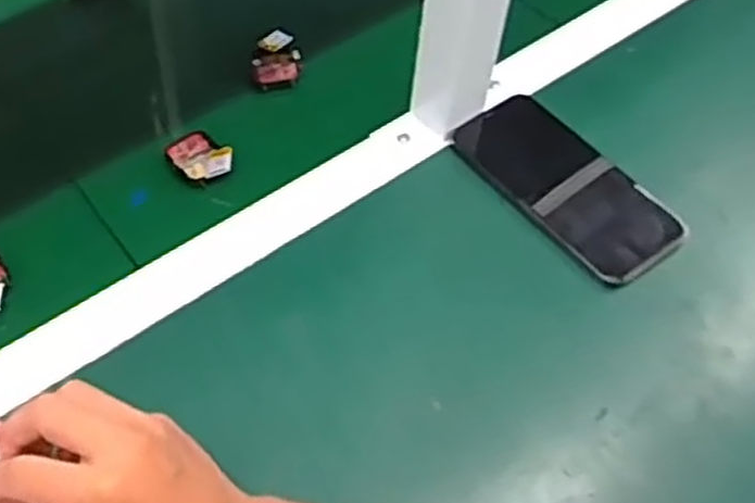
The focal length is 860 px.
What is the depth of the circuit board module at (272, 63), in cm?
70.0
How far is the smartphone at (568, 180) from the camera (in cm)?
60.5
